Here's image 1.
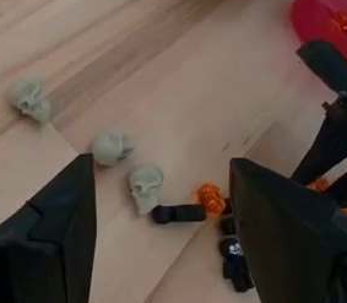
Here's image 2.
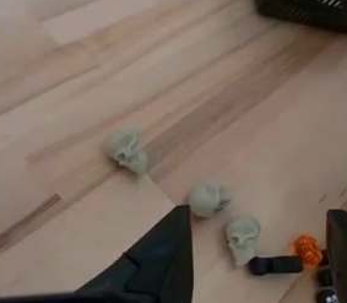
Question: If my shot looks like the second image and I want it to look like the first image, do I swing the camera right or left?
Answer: right

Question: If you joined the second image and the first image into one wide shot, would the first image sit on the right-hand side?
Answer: yes

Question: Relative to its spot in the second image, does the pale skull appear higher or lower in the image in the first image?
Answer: higher

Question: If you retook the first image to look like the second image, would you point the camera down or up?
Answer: up

